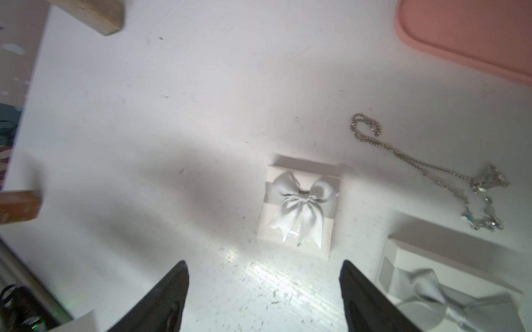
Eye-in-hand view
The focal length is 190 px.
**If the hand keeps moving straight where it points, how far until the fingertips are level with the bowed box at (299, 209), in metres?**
That'd be 0.081 metres.

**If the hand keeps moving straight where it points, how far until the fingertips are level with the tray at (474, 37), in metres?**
That'd be 0.128 metres.

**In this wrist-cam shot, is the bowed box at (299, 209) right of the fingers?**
yep

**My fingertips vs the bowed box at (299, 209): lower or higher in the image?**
The fingertips are lower in the image.

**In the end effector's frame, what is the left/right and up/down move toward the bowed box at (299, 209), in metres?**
Shift 0.033 metres right and 0.030 metres down.

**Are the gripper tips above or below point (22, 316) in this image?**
In the image, the gripper tips are above point (22, 316).

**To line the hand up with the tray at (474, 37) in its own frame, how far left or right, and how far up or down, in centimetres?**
The gripper should go 18.0 centimetres right and 10.7 centimetres up.

